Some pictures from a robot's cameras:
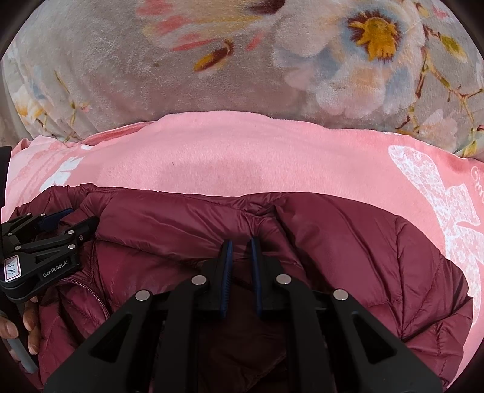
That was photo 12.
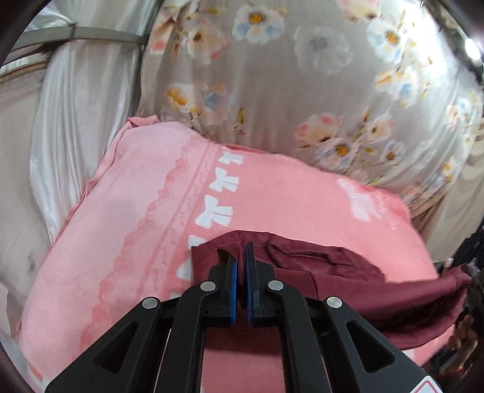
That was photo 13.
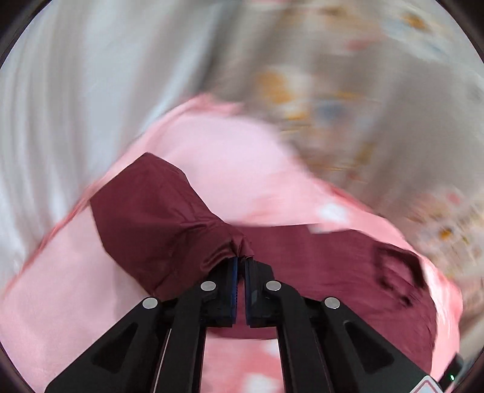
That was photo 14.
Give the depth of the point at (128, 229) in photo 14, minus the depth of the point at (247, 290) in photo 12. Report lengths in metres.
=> 0.022 m
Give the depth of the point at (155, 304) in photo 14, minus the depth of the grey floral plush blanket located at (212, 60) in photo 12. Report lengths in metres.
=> -0.108 m
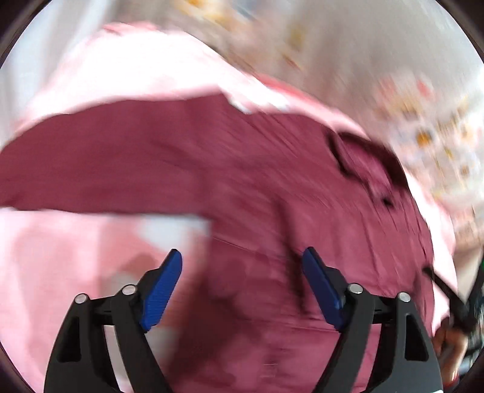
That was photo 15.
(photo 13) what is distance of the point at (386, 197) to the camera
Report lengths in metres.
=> 0.832 m
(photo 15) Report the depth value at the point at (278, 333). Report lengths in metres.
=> 0.118 m
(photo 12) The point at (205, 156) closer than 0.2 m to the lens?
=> yes
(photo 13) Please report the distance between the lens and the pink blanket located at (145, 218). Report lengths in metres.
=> 0.437 m
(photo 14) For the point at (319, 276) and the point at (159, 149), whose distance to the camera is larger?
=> the point at (159, 149)
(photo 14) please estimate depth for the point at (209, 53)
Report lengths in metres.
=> 0.314 m
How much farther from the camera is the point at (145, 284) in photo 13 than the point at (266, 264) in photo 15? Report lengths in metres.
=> 0.171 m
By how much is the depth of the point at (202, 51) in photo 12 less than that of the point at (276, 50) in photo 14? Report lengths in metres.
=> 0.175 m
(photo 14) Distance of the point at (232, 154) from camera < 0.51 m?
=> yes
